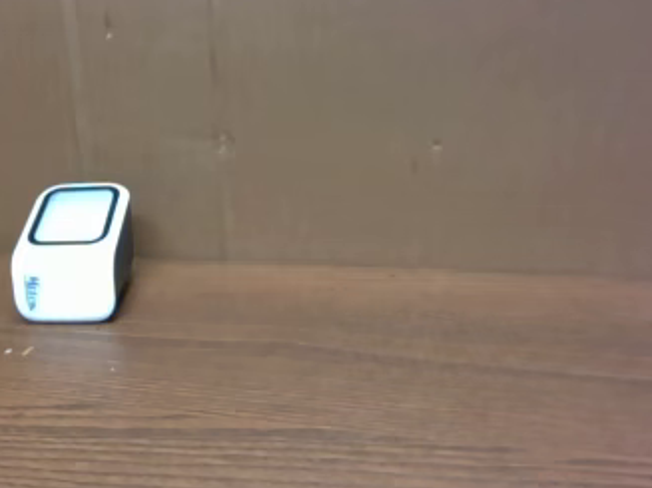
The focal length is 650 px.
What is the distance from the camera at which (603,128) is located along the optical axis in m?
0.588

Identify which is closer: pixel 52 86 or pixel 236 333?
pixel 236 333

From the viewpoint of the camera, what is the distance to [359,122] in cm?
60.1

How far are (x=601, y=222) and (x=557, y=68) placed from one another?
14.0 cm

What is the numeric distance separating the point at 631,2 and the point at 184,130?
14.69 inches

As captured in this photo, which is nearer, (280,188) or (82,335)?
(82,335)

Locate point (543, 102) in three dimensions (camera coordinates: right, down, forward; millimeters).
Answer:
(173, -115, 584)

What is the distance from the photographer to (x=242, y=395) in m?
0.436

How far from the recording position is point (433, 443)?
399 mm

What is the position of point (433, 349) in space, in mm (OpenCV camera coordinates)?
(77, 80, 504)

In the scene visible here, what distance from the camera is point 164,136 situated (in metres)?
0.621

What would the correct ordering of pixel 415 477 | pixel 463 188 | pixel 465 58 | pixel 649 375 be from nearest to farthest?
pixel 415 477, pixel 649 375, pixel 465 58, pixel 463 188

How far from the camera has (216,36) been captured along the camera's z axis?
1.909 ft

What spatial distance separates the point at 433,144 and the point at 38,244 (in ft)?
1.163

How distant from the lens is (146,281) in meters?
0.605

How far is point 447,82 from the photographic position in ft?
1.912

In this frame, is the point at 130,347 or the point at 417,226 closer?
the point at 130,347

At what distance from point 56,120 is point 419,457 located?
1.555ft

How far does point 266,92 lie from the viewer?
59.8cm

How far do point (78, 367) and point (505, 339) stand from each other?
324 mm

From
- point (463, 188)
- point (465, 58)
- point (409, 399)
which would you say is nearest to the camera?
point (409, 399)

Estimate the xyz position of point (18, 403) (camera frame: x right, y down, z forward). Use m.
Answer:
(-0.213, 0.111, 0.414)

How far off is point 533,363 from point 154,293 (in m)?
0.318
